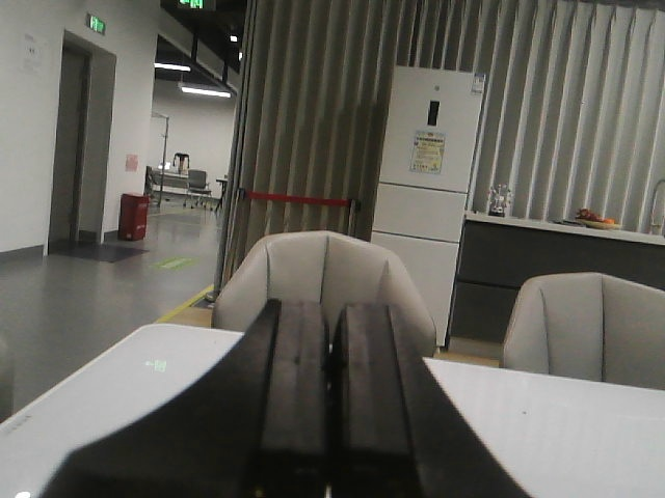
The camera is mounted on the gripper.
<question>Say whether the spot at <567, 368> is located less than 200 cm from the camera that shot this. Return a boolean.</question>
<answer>true</answer>
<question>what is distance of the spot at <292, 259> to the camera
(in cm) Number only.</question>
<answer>124.2</answer>
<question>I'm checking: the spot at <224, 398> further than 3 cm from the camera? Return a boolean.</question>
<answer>true</answer>
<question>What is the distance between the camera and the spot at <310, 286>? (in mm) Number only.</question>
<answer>1246</answer>
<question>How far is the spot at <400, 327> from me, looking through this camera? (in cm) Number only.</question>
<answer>10.4</answer>
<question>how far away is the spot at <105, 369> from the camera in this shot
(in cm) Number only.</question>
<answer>71.3</answer>
